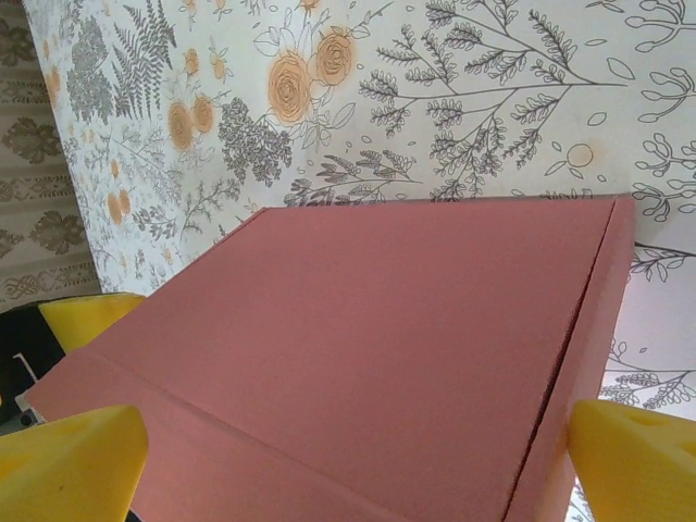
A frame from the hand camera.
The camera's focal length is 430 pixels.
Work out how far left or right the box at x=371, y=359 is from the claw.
right by 0.5 cm
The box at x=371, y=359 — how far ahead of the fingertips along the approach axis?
2.8 cm
